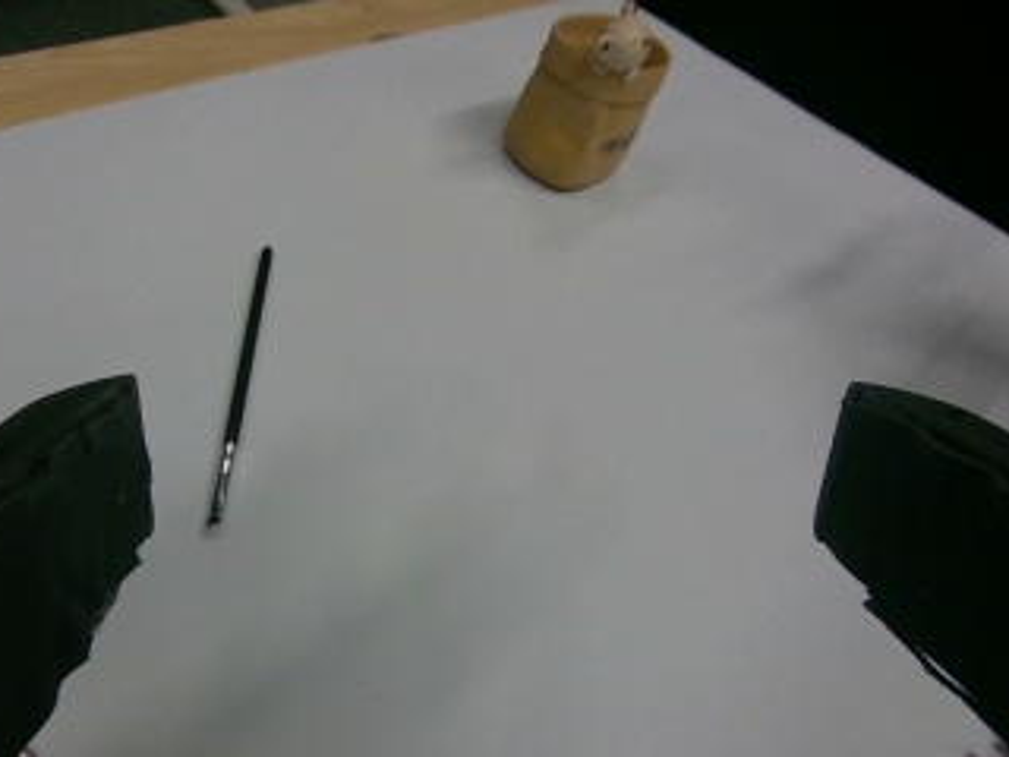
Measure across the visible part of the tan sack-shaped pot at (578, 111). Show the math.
Real size ~ 6.9 cm
Opposite edges: (533, 76), (637, 128)
Size in the image = sqrt((637 - 533)**2 + (128 - 76)**2) = 116 px
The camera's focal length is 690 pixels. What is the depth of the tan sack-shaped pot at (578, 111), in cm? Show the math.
Depth = focal length * real size / size in the image = 690 * 6.9 / 116 = 41.0 cm
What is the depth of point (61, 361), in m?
0.27
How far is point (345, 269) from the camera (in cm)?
33.7
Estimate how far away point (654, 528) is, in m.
0.28
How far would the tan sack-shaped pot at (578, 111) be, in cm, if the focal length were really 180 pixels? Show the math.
Depth = focal length * real size / size in the image = 180 * 6.9 / 116 = 10.7 cm
